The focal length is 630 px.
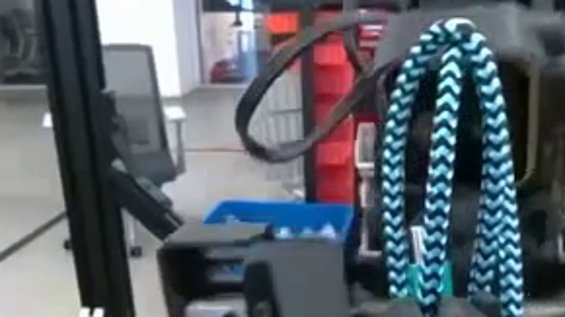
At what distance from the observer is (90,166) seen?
53.1cm

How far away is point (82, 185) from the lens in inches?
21.13

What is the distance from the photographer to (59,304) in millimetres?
2689

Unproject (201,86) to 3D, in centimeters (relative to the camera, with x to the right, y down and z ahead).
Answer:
(-62.3, -56.4, 520.1)

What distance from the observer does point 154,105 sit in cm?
332.7

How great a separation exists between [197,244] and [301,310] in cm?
5.4

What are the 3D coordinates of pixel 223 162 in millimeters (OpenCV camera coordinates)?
(-354, 31, 3988)

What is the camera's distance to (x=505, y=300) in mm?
111

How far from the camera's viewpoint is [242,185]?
3.493 m

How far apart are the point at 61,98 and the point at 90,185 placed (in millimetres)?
73

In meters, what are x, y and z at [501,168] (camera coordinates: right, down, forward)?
(0.041, 0.002, 0.113)

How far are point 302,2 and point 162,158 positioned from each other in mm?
1192

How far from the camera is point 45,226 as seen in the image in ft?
11.712

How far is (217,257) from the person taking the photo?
200 mm

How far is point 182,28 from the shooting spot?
5.077 metres
